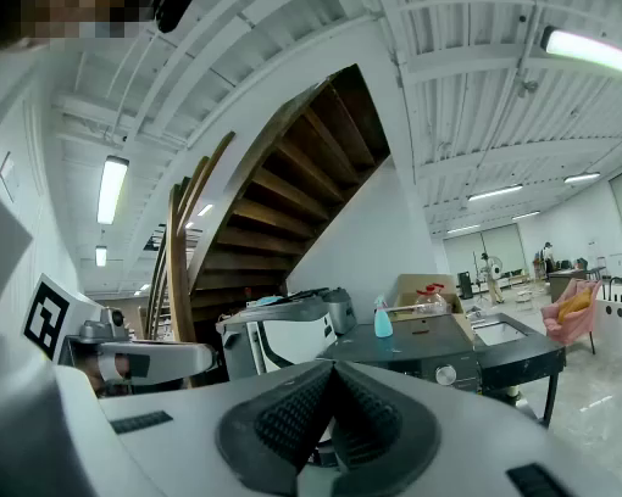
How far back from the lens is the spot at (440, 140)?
1.8 meters
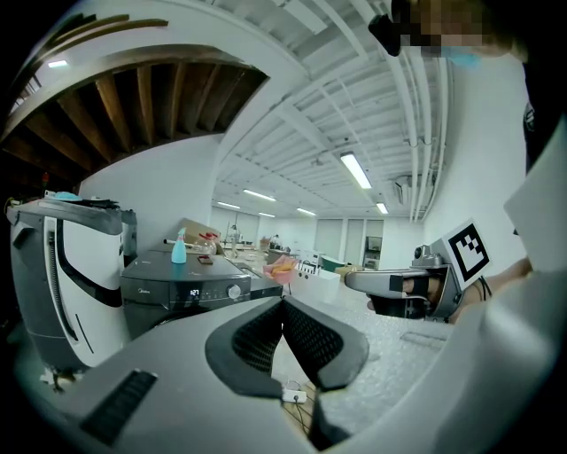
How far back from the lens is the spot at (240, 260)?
5.5 meters
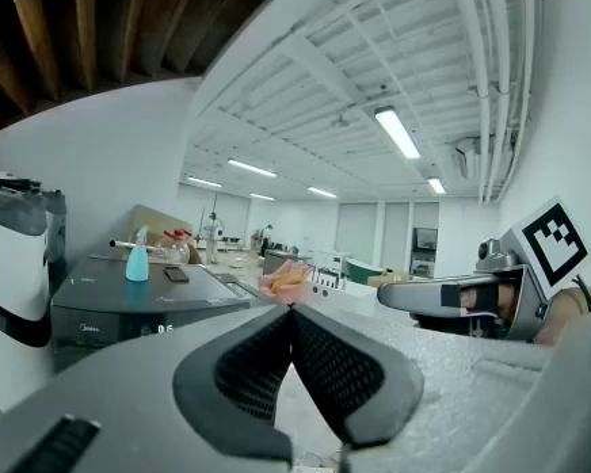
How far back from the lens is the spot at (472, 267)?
4.2 meters
